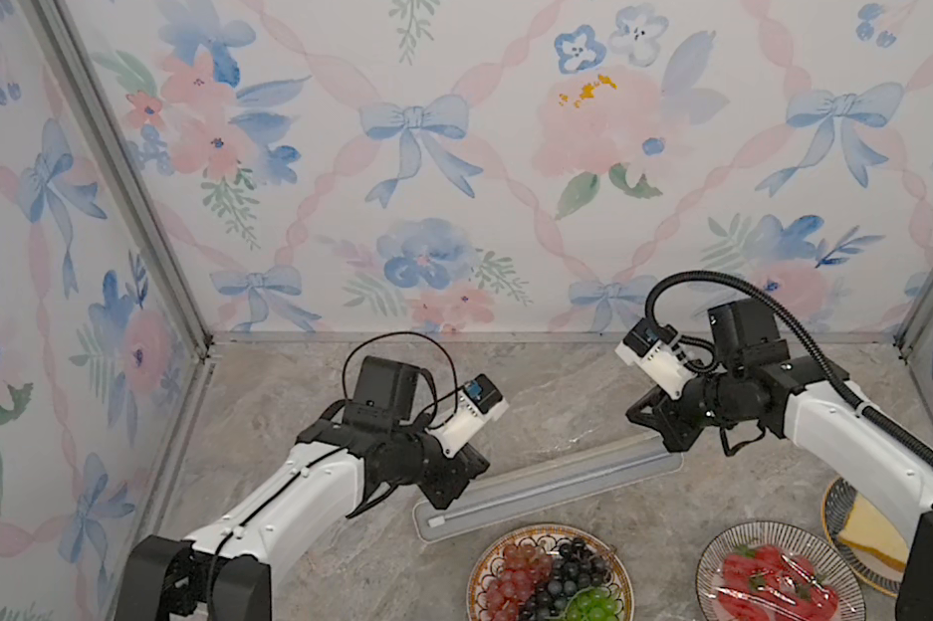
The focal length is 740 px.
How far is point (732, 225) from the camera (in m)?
1.113
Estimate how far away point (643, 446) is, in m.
0.971
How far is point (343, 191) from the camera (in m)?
1.062
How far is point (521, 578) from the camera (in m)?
0.911
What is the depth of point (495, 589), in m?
0.921
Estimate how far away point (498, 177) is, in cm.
104.6
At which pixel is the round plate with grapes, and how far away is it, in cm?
(545, 594), 90.1 cm
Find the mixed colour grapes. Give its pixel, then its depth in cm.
(542, 594), 90.2 cm
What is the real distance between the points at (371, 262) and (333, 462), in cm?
59.6
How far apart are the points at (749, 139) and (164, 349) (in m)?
0.924
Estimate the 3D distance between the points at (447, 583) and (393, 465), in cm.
29.5
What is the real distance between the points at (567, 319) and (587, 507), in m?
0.361
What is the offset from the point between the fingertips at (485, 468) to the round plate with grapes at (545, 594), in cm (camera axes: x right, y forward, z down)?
7.3, -1.4, 15.2
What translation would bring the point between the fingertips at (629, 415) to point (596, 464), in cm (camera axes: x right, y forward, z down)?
-3.8, 3.0, 6.3
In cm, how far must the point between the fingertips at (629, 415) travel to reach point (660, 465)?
9.5
